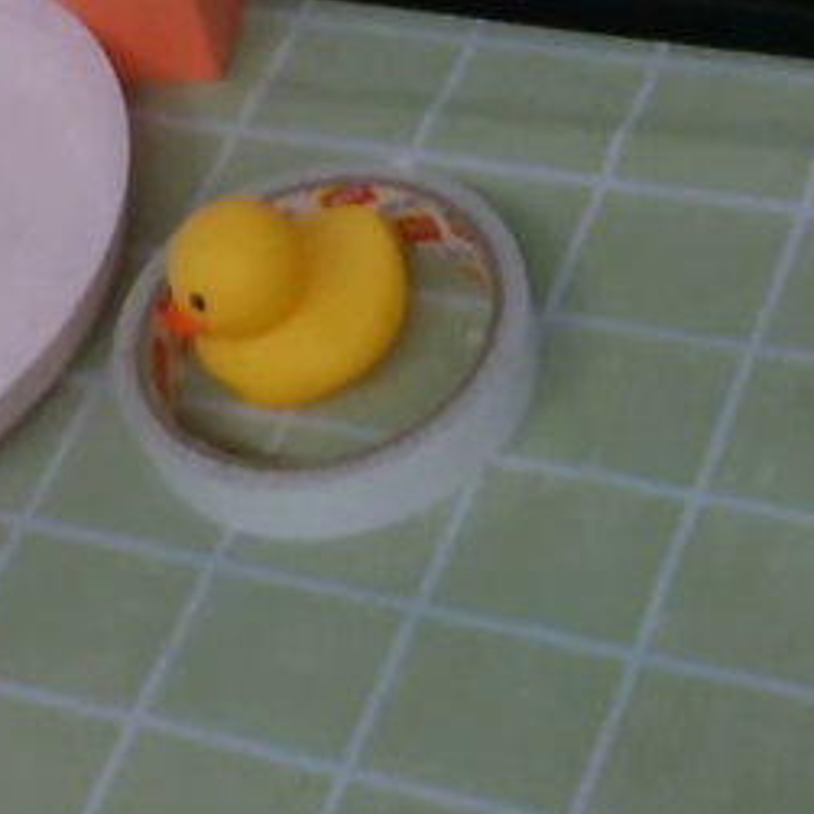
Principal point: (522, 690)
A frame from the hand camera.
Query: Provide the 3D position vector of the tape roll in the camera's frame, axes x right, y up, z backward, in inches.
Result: (-1.2, 1.6, -15.9)
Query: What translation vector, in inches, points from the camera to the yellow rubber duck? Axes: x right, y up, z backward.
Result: (-1.9, 3.1, -15.9)
